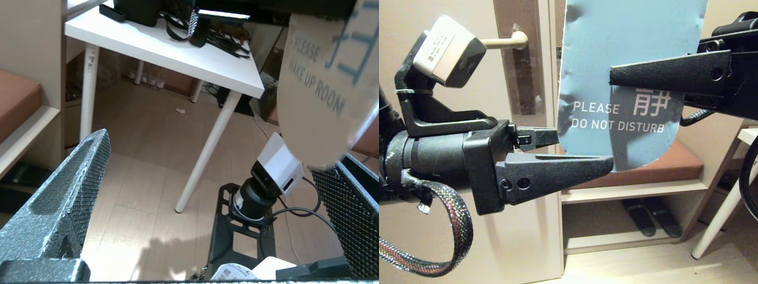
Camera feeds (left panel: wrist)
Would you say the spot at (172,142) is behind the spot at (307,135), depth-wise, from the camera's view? yes
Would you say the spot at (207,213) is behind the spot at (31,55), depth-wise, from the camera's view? yes
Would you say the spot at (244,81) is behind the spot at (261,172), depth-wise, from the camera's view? yes
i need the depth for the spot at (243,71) approx. 0.786 m
